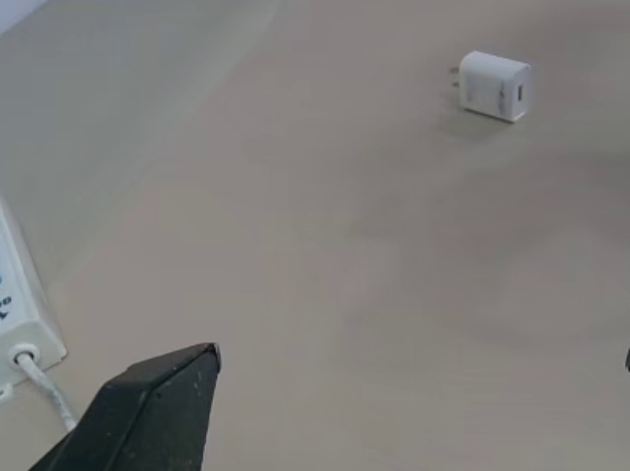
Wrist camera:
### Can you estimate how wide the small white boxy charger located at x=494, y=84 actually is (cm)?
5.2 cm

